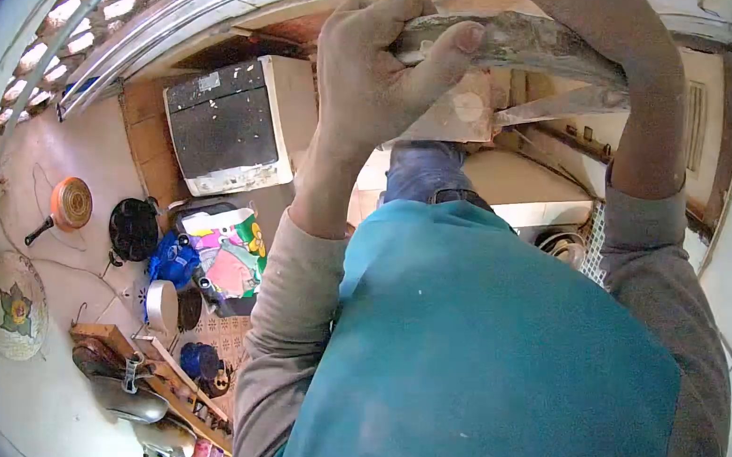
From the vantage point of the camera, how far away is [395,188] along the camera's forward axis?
1.885 feet

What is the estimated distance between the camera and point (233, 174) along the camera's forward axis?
45.06 inches

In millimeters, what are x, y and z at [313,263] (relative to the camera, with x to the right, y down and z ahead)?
(-43, 28, 231)

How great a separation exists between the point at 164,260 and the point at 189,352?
495 millimetres

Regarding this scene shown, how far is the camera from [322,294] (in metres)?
0.240

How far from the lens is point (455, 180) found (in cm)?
51.4

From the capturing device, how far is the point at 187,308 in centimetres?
123.8

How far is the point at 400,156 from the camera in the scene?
629 mm

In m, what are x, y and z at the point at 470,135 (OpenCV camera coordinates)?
(0.237, -0.214, 0.609)

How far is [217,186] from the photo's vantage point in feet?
3.879

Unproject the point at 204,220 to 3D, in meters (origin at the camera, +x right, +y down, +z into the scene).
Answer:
(-0.759, -0.040, 1.213)

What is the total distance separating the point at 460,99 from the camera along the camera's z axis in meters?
0.558

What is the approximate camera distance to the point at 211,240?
4.106 feet

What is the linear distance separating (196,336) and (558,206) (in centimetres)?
199.5

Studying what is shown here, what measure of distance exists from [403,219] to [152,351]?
1.124 metres
